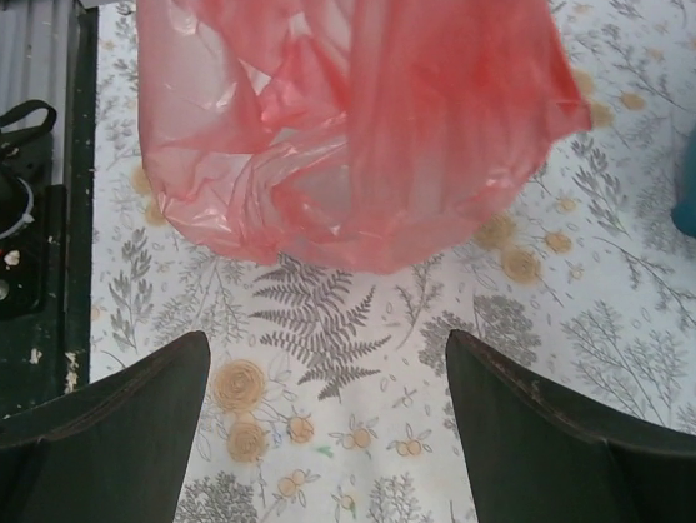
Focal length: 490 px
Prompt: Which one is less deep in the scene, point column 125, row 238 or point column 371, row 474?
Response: point column 371, row 474

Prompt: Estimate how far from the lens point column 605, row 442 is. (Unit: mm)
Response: 68 mm

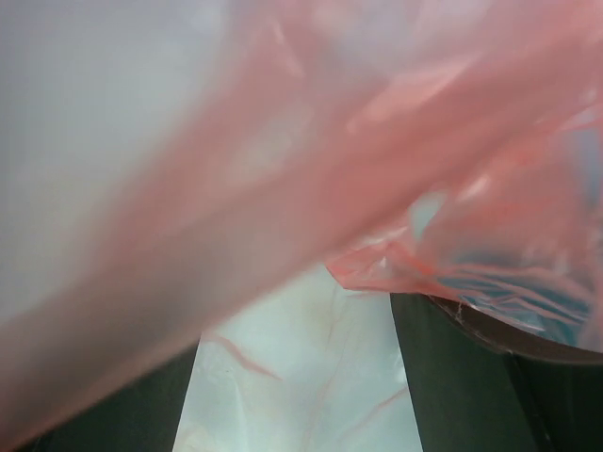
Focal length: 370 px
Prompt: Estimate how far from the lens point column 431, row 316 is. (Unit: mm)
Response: 104 mm

